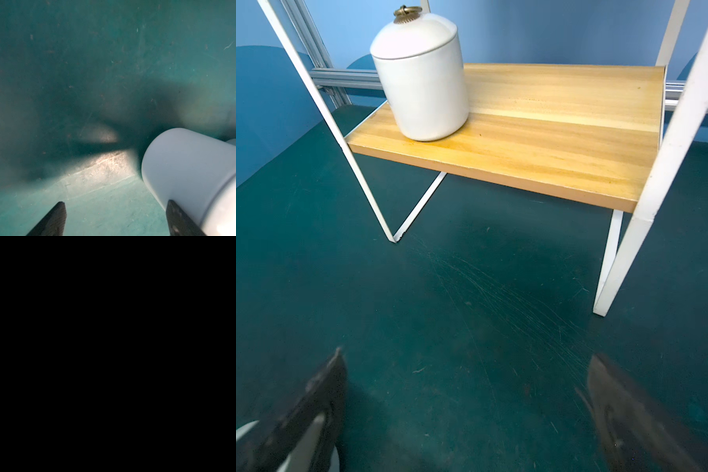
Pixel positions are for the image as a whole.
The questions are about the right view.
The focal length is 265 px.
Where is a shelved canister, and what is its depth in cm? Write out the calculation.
Location: (421, 82)
Edges: (379, 80), (463, 65)
Span in the image = √((463 − 379)² + (80 − 65)²) = 85 px
Actual span ≈ 7.5 cm
Depth = focal length × actual span / span in the image = 265 × 7.5 / 85 = 23.4 cm
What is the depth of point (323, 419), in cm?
7.8
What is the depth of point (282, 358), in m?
0.32
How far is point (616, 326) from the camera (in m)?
0.29
